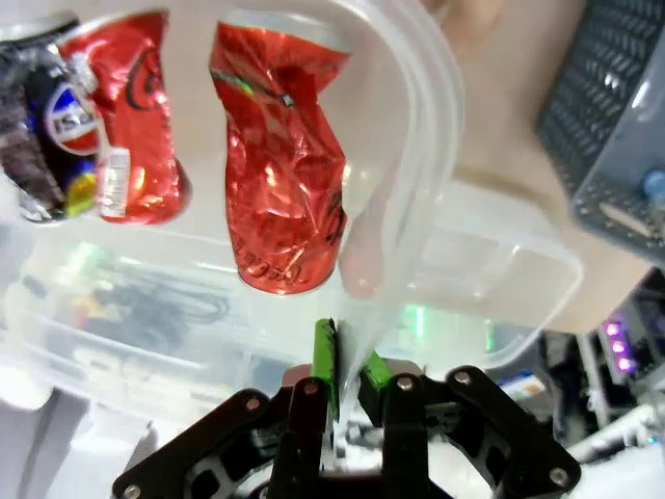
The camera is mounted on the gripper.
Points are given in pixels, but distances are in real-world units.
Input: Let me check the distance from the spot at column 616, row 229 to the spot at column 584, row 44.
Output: Just about 16.0cm.
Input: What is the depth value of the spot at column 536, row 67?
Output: Roughly 27.6cm from the viewpoint.
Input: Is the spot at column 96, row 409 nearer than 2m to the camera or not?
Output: Yes
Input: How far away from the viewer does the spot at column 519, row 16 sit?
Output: Roughly 24.7cm.
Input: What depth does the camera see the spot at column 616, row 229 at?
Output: Close to 25.4cm.
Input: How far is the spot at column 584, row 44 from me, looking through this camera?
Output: Roughly 23.2cm.
